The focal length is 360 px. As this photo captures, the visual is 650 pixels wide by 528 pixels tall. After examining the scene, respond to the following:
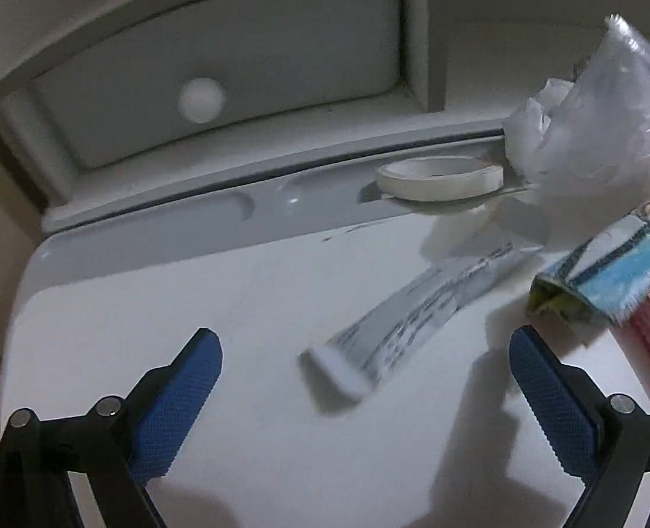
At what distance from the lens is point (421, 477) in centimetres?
10.0

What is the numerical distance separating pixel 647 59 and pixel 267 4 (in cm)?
19.4

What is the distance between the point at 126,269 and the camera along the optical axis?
17.0 cm

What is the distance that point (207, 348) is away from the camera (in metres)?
0.109

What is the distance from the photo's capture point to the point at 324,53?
0.643ft

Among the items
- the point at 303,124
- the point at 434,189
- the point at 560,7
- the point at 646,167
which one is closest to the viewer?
the point at 646,167

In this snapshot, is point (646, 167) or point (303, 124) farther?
point (303, 124)

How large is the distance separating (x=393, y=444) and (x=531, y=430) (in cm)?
4.8

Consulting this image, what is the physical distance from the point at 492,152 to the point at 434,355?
0.363ft

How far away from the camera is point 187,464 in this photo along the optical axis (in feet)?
0.377

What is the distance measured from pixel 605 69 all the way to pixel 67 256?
0.949ft

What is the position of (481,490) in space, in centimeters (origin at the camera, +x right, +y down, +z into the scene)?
(4.8, 7.5, 9.3)

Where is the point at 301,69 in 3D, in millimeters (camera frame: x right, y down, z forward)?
(-17, -121, 203)

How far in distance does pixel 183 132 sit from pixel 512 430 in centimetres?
24.6

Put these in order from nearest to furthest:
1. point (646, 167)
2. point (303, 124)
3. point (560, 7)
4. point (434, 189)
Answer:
point (646, 167), point (434, 189), point (303, 124), point (560, 7)

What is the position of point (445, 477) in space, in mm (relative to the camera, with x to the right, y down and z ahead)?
(37, 71, 99)

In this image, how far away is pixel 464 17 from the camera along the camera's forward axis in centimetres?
27.0

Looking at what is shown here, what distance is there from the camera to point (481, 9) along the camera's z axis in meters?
0.281

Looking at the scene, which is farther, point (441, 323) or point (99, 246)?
point (99, 246)

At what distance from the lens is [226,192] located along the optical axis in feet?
0.613

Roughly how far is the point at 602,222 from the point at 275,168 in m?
0.169

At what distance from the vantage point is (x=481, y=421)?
0.106m
